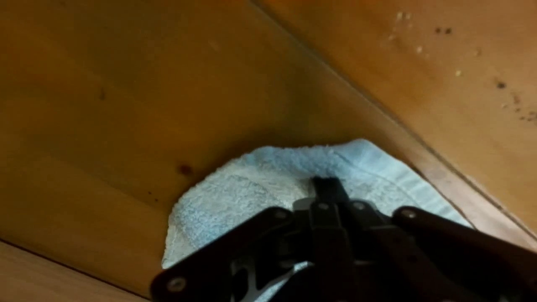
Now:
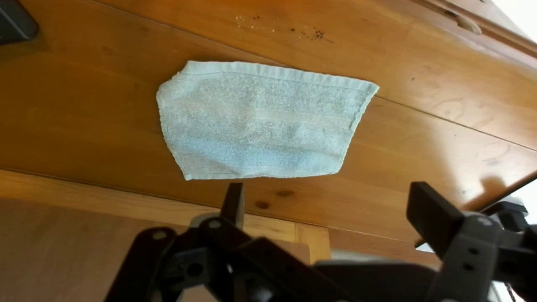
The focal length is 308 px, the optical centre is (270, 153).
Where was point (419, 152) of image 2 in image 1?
out of view
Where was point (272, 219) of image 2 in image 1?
out of view
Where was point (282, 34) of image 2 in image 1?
[471, 86]
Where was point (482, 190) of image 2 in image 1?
out of view
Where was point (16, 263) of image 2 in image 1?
out of view
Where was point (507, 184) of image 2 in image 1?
out of view
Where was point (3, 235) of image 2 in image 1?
out of view
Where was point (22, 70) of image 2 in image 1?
out of view
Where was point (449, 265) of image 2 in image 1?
on the gripper
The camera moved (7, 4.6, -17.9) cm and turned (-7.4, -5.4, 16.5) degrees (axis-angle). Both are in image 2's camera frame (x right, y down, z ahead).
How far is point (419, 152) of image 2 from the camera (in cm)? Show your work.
Same point in image 1: out of view, so can't triangulate
Depth ~ 43.5 cm
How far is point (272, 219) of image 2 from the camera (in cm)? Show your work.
Same point in image 1: out of view, so can't triangulate
Depth ~ 56.2 cm
